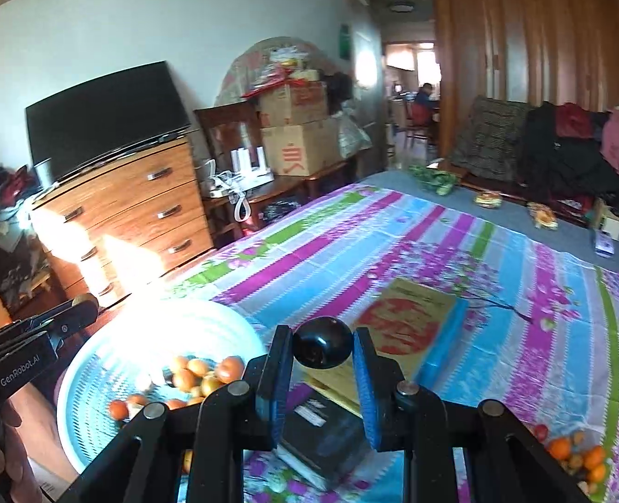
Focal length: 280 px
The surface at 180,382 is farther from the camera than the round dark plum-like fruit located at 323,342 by 11.3 inches.
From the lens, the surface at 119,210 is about 39.0 inches away.
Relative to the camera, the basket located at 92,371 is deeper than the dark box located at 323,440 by 3.0 inches.
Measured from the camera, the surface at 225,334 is 17.0 inches away.
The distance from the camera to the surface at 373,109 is 92.2 inches.
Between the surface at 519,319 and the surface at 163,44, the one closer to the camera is the surface at 519,319.
